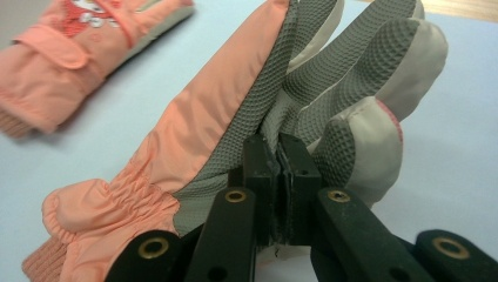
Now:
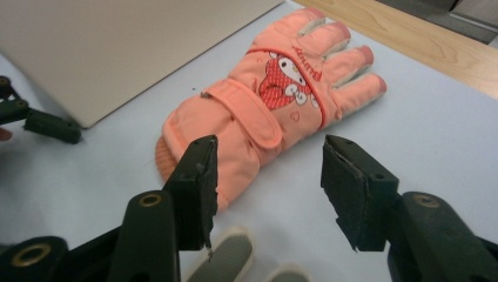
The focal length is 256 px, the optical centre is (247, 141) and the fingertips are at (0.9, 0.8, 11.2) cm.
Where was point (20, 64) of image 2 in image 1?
out of view
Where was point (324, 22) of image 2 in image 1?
out of view
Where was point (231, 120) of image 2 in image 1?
[35, 54]
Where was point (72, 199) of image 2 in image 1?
out of view
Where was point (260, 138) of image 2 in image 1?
[64, 61]
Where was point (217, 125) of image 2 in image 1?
[19, 60]
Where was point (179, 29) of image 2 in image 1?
out of view
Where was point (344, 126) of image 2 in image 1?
[163, 43]
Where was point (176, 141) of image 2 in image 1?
out of view
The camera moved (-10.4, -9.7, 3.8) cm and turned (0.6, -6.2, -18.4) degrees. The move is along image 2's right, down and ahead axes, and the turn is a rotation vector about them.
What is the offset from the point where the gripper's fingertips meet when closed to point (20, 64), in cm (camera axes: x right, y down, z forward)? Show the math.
Match in image 1: out of view, so can't triangulate
Estimated depth ≈ 17.6 cm
Right of the camera ≈ -15.8 cm
Down from the camera ≈ -5.4 cm
Offset = (right, down, depth) − fingertips = (-15.8, -5.4, 17.6) − (0.9, 0.8, 11.2) = (-16.7, -6.2, 6.4) cm
Between the fingers? no
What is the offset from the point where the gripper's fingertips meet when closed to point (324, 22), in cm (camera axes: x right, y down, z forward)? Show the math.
Match in image 1: out of view, so can't triangulate
Estimated depth ≈ 24.3 cm
Right of the camera = (x − centre x) × depth / focal length = (324 − 247) × 24.3 / 256 = 7.3 cm
Down from the camera = (y − centre y) × depth / focal length = (22 − 141) × 24.3 / 256 = -11.3 cm
Offset = (right, down, depth) − fingertips = (7.3, -11.3, 24.3) − (0.9, 0.8, 11.2) = (6.4, -12.1, 13.1) cm
Between the fingers? no
